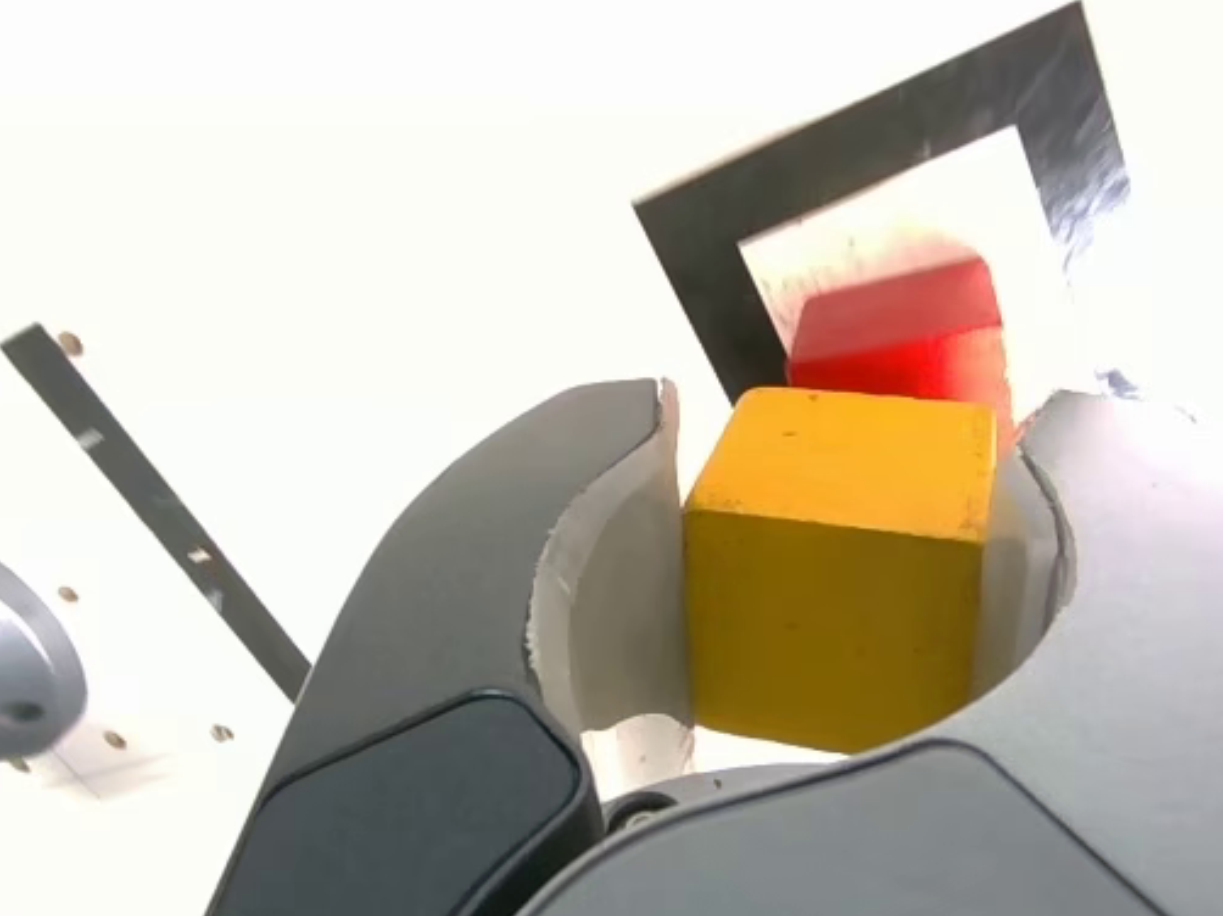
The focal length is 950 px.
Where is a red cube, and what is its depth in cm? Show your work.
Pixel: (897, 334)
Endpoints: (791, 378), (1001, 352)
Apparent size = √((1001 - 791)² + (378 - 352)²) = 212 px
Actual size ≈ 3.8 cm
Depth = focal length × actual size / apparent size = 950 × 3.8 / 212 = 17.0 cm
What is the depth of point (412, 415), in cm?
25.3
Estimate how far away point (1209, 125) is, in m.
0.181
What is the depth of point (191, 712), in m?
0.339
